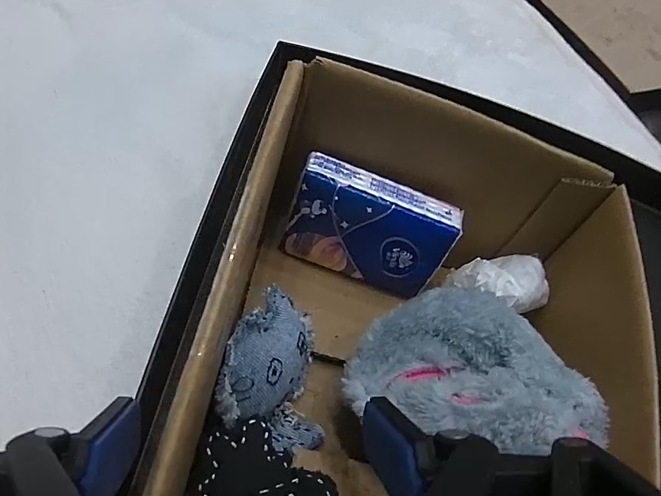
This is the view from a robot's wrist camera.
**Question:** Which vertical rule-of-thirds line is the grey plush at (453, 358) nearer to: left or right?
**Answer:** right

**Question:** If paint floods the photo upward from the bottom, does the tissue pack stay clear of it longer than the grey plush?
**Answer:** yes

